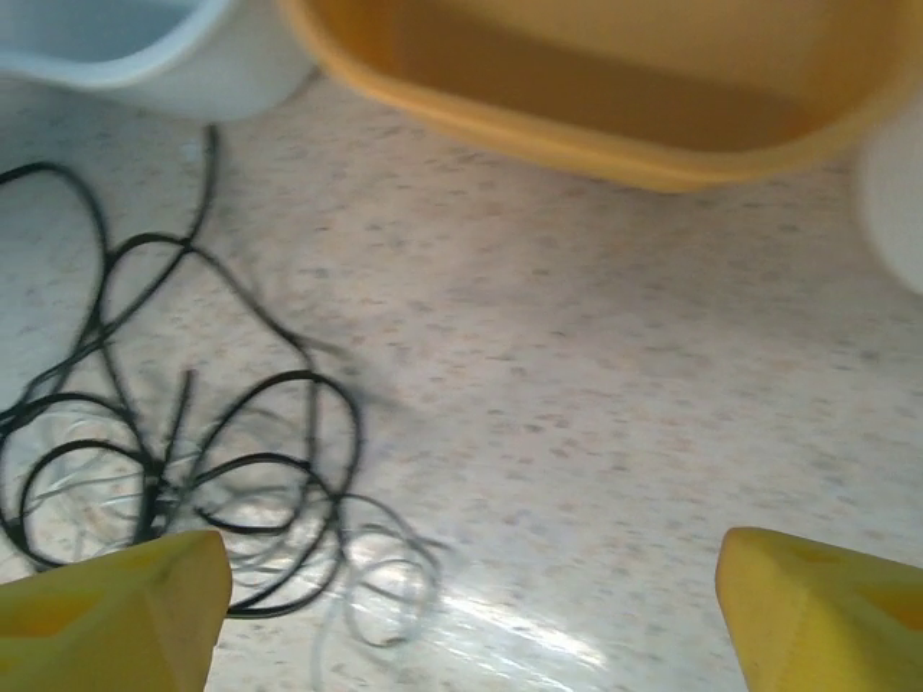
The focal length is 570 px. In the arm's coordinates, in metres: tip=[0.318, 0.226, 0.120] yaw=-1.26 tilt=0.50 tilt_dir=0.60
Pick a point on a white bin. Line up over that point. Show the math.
White bin: pixel (191, 58)
Where the gripper would land: (518, 453)
Offset right in the image ~ -0.079 m
Offset up in the image ~ 0.114 m
Image right, in the arm's axes = (cos(yaw), sin(yaw)) = (cos(-1.26), sin(-1.26)) = (0.306, -0.952)
Image up, in the arm's axes = (-sin(yaw), cos(yaw)) = (0.952, 0.306)
Move = offset right * image right + offset up * image up = -0.079 * (0.306, -0.952) + 0.114 * (0.952, 0.306) = (0.084, 0.110) m
Target = tip + move = (0.318, 0.226) + (0.084, 0.110) = (0.402, 0.336) m
Distance to move = sqrt(0.084**2 + 0.110**2) = 0.138 m
Lined up to begin with (within 0.02 m)? 0.138 >= 0.02, so no
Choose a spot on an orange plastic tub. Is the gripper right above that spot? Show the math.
Orange plastic tub: pixel (658, 94)
Where the gripper would land: (518, 453)
Offset right in the image ~ 0.049 m
Offset up in the image ~ 0.119 m
Image right, in the arm's axes = (cos(yaw), sin(yaw)) = (cos(-1.26), sin(-1.26)) = (0.306, -0.952)
Image up, in the arm's axes = (-sin(yaw), cos(yaw)) = (0.952, 0.306)
Move = offset right * image right + offset up * image up = 0.049 * (0.306, -0.952) + 0.119 * (0.952, 0.306) = (0.128, -0.010) m
Target = tip + move = (0.318, 0.226) + (0.128, -0.010) = (0.446, 0.216) m
Distance to move = sqrt(0.128**2 + (-0.010)**2) = 0.128 m
Lined up (within 0.02 m)? 0.128 >= 0.02, so no
